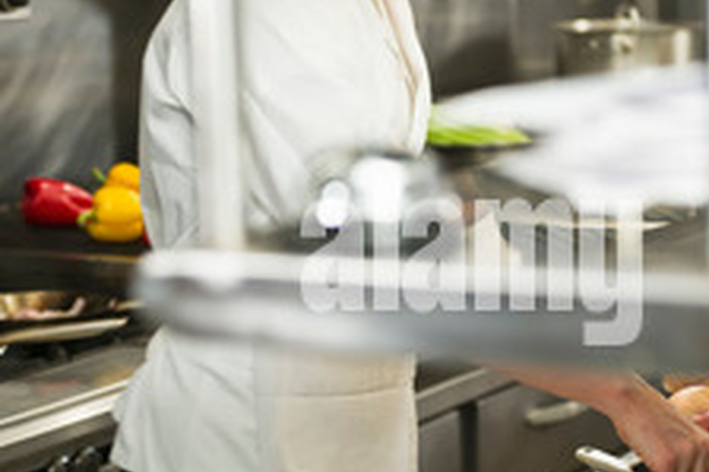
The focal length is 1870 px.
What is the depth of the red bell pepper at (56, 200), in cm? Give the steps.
Edge pixels: (20, 203), (92, 203)
Real size ≈ 15.1 cm
Size in the image = 92 - 20 = 72 px
Distance from the camera = focal length * real size / size in the image = 1870 * 15.1 / 72 = 392.2 cm
